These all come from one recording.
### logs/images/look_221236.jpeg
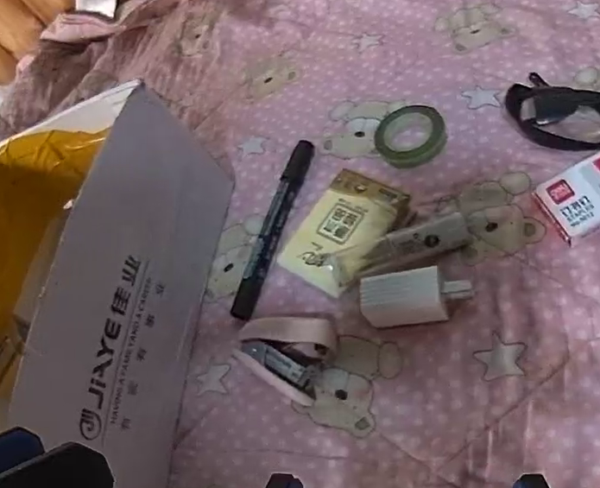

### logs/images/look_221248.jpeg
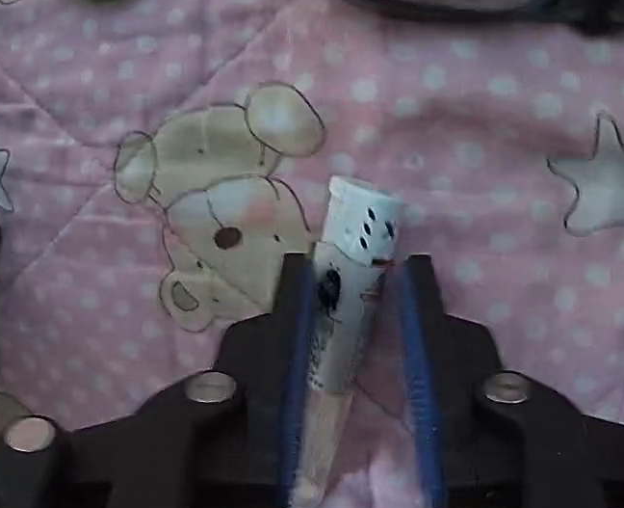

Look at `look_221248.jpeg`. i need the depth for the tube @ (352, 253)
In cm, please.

about 12.6 centimetres

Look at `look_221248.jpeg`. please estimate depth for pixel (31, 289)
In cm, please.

about 16.8 centimetres

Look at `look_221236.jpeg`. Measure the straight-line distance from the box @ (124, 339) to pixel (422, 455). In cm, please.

about 18.0 centimetres

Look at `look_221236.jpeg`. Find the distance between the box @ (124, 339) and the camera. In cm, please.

about 29.6 centimetres

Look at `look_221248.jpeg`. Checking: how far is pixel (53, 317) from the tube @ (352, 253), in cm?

about 9.7 centimetres

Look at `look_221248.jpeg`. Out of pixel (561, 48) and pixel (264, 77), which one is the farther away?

pixel (264, 77)

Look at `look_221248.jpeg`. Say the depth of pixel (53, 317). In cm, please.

about 16.7 centimetres

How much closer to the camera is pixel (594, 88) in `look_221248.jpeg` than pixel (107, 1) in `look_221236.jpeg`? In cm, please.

46.4 centimetres

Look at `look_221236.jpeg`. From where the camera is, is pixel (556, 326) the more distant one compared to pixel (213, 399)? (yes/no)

no

